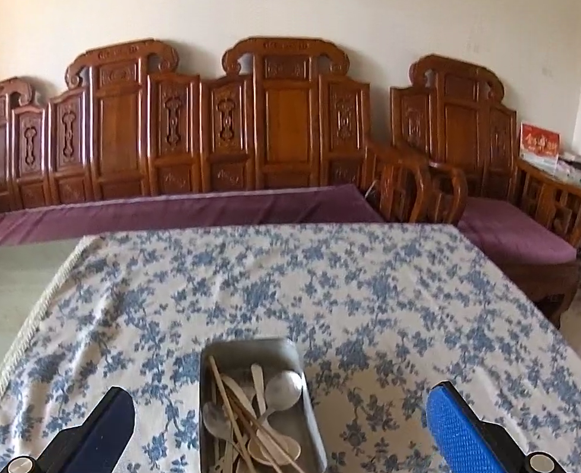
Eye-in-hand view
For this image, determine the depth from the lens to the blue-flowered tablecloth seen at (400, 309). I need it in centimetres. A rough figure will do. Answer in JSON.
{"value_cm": 61}

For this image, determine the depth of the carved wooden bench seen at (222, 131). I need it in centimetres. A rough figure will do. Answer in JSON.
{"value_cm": 144}

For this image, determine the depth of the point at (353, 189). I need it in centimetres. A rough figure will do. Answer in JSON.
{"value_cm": 147}

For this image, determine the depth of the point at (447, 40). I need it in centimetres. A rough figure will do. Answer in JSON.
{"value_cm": 143}

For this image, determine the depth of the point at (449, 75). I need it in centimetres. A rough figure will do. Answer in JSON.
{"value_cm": 146}

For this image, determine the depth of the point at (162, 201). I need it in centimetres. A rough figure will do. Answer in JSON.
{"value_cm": 137}

